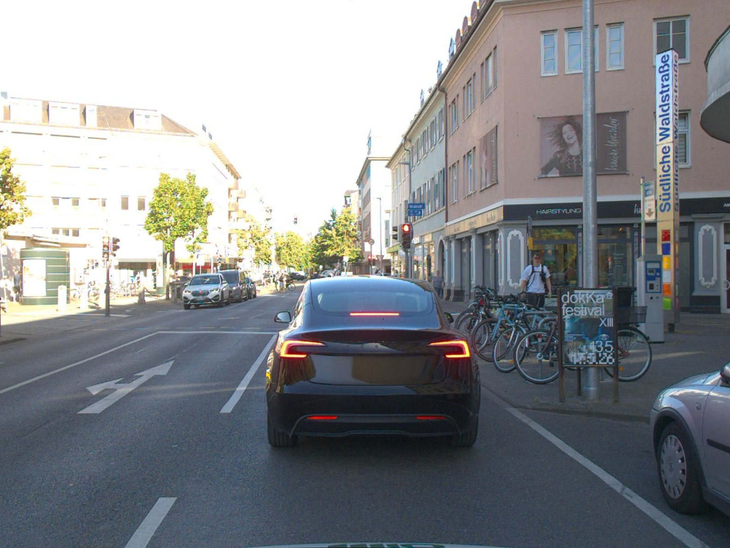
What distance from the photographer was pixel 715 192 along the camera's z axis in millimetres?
25366

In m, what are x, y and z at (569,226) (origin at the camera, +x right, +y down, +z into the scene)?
(7.46, -1.64, 27.14)

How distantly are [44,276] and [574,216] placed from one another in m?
25.0

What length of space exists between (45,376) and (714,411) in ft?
32.2

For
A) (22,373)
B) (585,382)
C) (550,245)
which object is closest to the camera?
(585,382)

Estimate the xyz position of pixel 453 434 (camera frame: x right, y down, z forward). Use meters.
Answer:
(0.69, 1.20, 5.80)

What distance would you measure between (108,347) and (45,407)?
7.38 metres

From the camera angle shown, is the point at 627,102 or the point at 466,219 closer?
the point at 627,102

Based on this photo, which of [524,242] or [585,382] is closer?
[585,382]

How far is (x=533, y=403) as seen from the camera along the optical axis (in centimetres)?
852

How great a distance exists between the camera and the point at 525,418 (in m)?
7.70

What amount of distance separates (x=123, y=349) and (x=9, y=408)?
674 centimetres

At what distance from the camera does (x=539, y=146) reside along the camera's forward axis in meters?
27.2

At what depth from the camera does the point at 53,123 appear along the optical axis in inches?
3095

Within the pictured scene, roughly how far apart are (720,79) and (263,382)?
765 centimetres

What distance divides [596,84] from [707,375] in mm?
4619

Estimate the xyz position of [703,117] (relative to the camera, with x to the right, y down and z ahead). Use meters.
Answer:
(5.12, -2.25, 11.25)

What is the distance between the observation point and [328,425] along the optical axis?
5.68m

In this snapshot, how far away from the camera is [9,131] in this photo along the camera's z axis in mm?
75336

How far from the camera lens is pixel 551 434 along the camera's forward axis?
7007mm

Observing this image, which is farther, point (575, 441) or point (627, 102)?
point (627, 102)

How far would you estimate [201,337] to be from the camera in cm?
1737

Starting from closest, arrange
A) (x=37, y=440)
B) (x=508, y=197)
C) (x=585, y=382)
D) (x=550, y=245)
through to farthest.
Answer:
(x=37, y=440)
(x=585, y=382)
(x=508, y=197)
(x=550, y=245)
